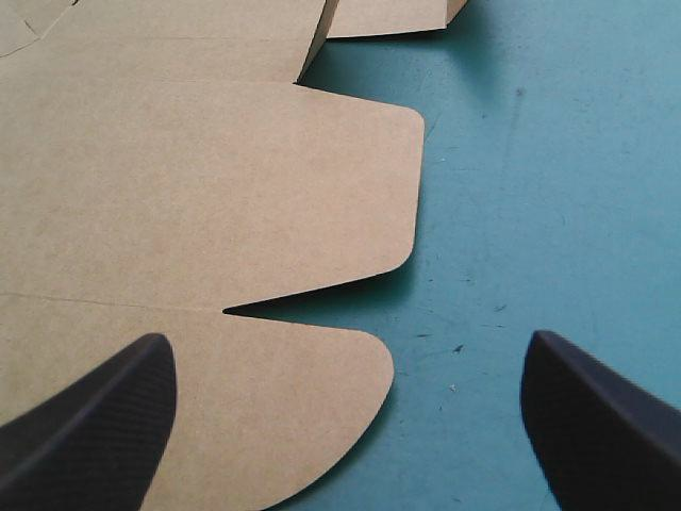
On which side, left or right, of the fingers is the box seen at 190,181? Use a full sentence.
Compared with the jaws, the box seen at 190,181 is off to the left.
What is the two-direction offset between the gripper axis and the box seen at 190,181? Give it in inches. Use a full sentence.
The gripper should go 4.0 inches to the left and 0.8 inches down.
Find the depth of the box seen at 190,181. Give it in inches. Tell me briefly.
The depth at the box seen at 190,181 is 13.9 inches.
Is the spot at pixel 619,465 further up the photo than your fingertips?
No.
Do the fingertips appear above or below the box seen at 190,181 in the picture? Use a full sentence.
In the picture, the fingertips are below the box seen at 190,181.
